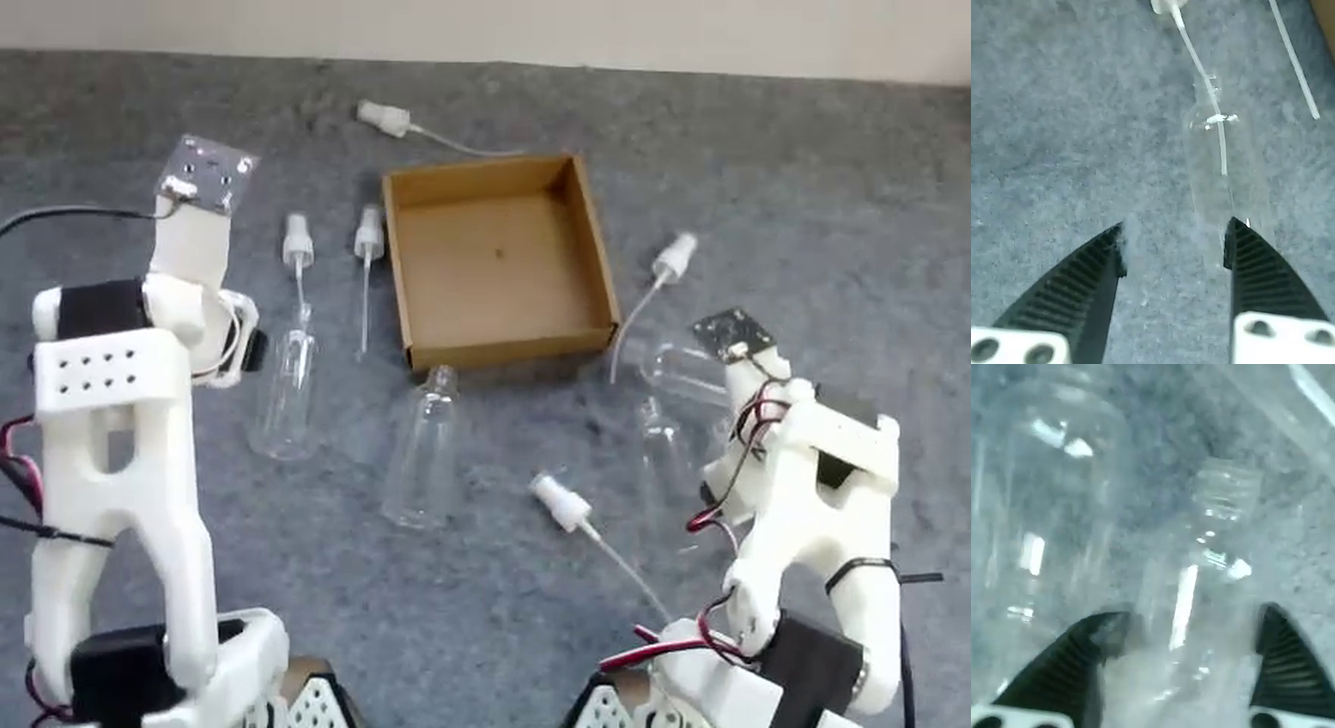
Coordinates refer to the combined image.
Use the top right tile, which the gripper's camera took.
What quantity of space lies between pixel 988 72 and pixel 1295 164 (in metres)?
0.210

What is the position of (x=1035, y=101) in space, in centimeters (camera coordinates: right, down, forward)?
(-7.9, -5.4, 22.8)

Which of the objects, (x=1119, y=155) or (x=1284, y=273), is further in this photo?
(x=1119, y=155)

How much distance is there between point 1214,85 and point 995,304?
0.223m

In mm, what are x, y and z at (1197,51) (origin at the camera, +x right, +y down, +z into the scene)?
(28, -80, 211)

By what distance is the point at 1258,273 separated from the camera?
9.9cm

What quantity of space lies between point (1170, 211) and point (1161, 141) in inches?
1.83

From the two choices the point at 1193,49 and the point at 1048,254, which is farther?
the point at 1048,254

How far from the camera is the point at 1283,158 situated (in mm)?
213

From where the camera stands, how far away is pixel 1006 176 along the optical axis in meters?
0.243

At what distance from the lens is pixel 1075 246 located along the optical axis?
241 mm

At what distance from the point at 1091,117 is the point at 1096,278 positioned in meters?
0.143

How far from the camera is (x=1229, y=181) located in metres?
0.220

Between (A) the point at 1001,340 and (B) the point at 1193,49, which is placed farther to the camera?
(B) the point at 1193,49

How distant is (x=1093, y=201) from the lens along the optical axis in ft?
0.772

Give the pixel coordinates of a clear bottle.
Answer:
[1222, 178]

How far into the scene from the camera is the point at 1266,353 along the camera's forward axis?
0.072 m

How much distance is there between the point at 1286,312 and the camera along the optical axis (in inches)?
3.30
